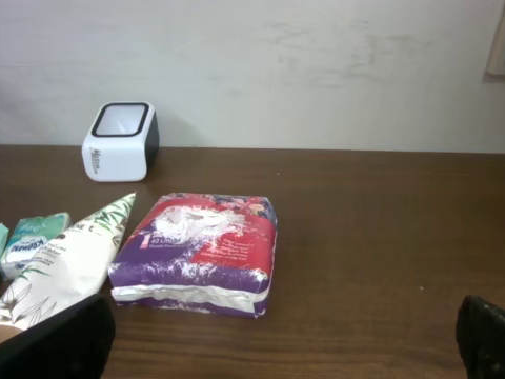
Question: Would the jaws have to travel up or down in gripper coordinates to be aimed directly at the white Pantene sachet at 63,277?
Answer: In gripper coordinates, pointing straight at the white Pantene sachet at 63,277 requires the gripper to move down.

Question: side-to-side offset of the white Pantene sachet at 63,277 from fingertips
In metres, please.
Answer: In the left-right direction, the white Pantene sachet at 63,277 is displaced from the claw by 0.187 metres left.

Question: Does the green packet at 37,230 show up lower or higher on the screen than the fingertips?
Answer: In the photo, the green packet at 37,230 appears higher than the fingertips.

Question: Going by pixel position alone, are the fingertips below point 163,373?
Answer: No.

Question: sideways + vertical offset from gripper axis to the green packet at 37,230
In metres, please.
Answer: Aligning the claw with the green packet at 37,230 in the gripper's own frame takes 0.258 metres left and 0.117 metres down.

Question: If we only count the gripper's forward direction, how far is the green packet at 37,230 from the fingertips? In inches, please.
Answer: Along the tool axis, the green packet at 37,230 sits beyond the tool tip by 9.1 inches.

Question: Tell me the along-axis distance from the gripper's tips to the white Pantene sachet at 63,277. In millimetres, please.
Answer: Counting only the direction the gripper points, the white Pantene sachet at 63,277 is ahead of the jaw tips by 159 millimetres.

